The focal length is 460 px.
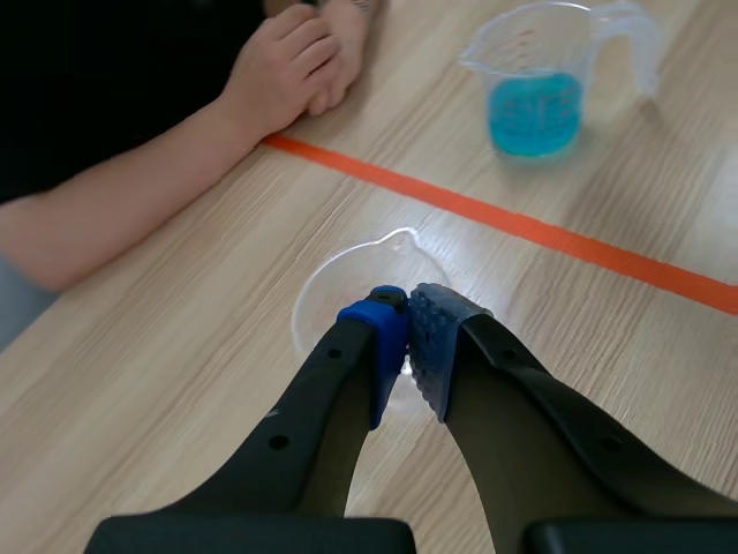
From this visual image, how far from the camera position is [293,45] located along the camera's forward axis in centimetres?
43.1

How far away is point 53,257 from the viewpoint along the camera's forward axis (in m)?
0.433

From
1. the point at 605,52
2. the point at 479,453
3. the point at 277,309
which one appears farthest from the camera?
the point at 605,52

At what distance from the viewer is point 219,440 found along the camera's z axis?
12.91 inches

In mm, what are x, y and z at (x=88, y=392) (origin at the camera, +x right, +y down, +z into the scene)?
(-244, 91, 385)

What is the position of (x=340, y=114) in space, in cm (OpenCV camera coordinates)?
(-3.4, -18.5, 48.7)

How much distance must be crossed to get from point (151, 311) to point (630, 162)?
427 millimetres

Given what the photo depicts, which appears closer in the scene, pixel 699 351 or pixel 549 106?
pixel 699 351

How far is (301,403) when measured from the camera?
0.075 metres

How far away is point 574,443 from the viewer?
6.5 cm

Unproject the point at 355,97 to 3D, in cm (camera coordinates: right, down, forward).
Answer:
(-1.8, -20.7, 49.5)

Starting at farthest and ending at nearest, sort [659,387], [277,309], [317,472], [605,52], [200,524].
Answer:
[605,52]
[277,309]
[659,387]
[317,472]
[200,524]

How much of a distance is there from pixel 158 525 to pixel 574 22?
0.412 metres

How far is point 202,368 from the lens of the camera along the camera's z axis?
1.199ft

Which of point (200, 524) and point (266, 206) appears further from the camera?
point (266, 206)

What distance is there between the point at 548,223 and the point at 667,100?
157mm

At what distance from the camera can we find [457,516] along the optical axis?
260 mm

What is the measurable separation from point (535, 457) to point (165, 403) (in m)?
0.348

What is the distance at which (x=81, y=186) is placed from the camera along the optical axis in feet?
1.429

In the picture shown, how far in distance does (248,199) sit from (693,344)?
390 mm

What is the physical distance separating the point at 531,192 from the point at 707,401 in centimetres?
18.9

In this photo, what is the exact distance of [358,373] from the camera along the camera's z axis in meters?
0.089
